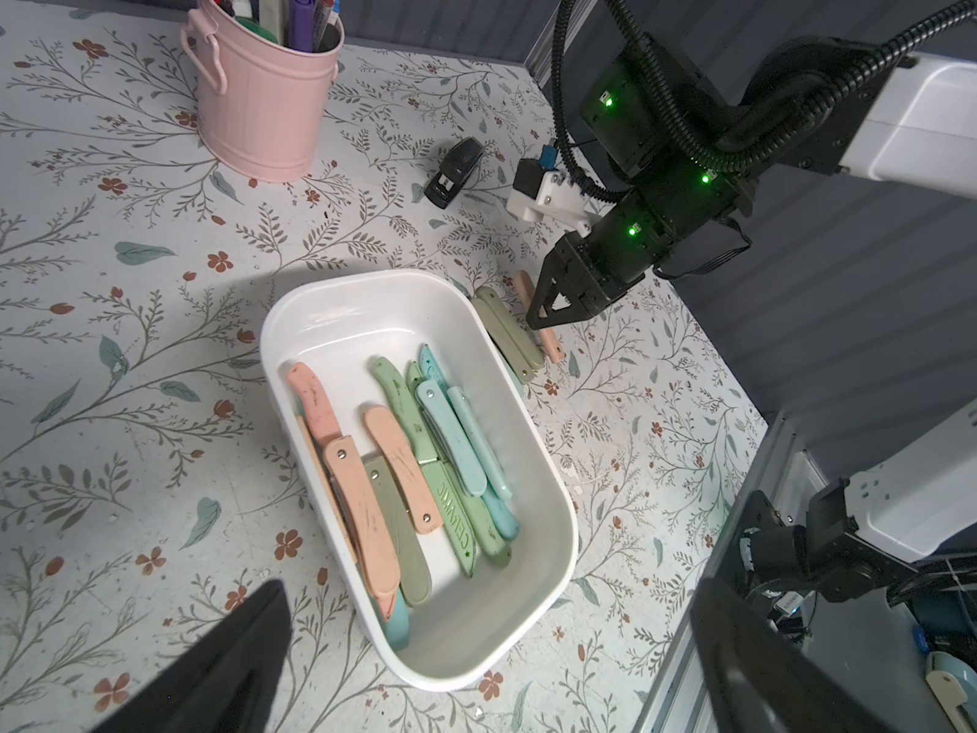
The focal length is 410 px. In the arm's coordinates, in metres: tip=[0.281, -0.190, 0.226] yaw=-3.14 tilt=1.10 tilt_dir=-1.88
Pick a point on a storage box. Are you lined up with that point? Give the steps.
Storage box: at (563, 508)
Spot straight below the gripper: (312, 619)
Error right in the picture ≈ 0.156 m
Error up in the picture ≈ 0.069 m
Picture right, in the arm's axes = (cos(yaw), sin(yaw)) = (cos(-3.14), sin(-3.14)) = (-1.000, -0.002)
Picture up, in the arm's axes = (-sin(yaw), cos(yaw)) = (0.002, -1.000)
Move = error right × picture right + error up × picture up = 0.156 × (-1.000, -0.002) + 0.069 × (0.002, -1.000) = (-0.156, -0.069) m
Goal = tip + move = (0.281, -0.190) + (-0.156, -0.069) = (0.125, -0.259) m
Length of the move = √((-0.156)² + (-0.069)²) = 0.171 m
Lined up (within 0.02 m)? 0.171 ≥ 0.02, so no
